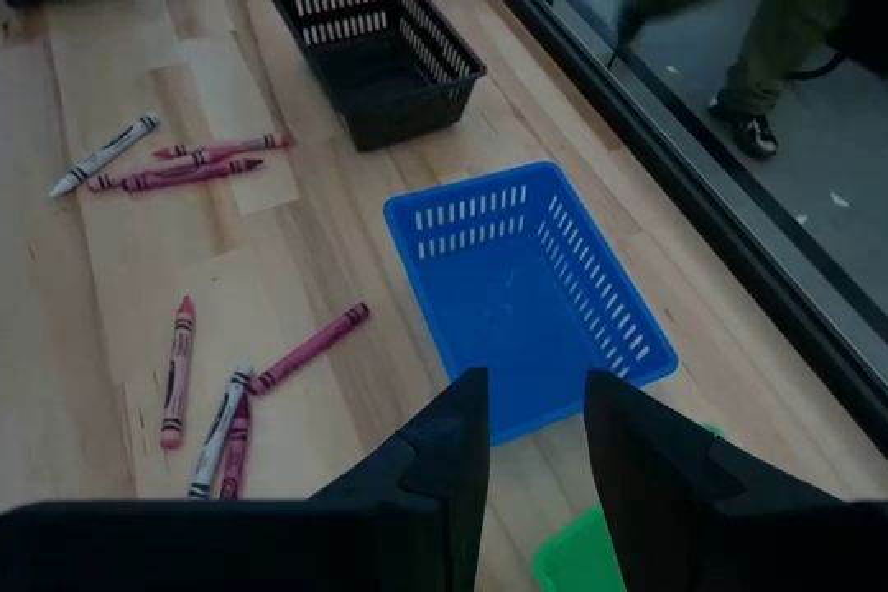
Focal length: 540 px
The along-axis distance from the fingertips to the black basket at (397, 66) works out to 0.401 m.
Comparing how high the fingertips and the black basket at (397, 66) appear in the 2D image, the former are lower.
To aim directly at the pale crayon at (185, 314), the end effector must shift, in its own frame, down.
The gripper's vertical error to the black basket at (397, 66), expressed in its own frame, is 0.081 m up.
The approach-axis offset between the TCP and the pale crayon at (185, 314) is 0.196 m.
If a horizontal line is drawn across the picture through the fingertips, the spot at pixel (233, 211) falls above it.
